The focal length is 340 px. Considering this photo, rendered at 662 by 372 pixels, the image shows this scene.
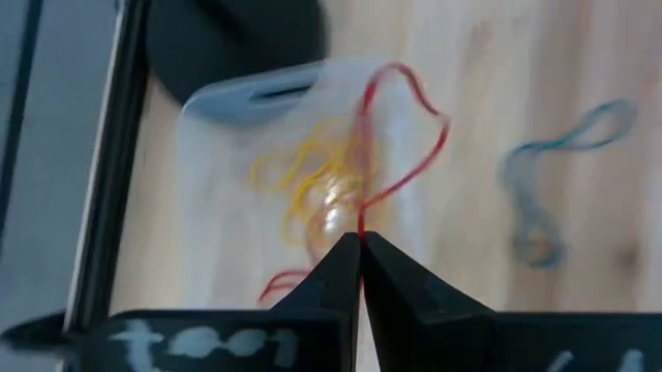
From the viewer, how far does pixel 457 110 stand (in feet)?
0.82

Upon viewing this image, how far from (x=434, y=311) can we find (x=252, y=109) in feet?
0.78

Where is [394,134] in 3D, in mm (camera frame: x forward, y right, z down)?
(257, 47, -42)

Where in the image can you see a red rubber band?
(398, 140)

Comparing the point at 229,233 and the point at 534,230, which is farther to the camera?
the point at 229,233

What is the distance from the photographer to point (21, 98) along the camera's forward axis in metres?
1.42

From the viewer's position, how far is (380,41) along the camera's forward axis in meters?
0.26

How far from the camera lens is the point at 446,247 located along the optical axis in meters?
0.24

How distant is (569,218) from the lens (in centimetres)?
22.9

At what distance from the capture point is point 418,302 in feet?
0.20

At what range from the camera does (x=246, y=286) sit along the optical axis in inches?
10.76

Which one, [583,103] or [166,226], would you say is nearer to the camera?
[583,103]

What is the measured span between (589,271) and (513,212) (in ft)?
0.20

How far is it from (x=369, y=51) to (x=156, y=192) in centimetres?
22.0

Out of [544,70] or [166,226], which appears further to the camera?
[166,226]

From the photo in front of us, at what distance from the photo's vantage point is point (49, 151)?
138.4 centimetres

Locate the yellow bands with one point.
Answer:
(305, 186)

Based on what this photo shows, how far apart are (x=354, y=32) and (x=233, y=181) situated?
0.16 m

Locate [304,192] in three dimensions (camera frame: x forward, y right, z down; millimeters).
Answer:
(268, -23, 3)
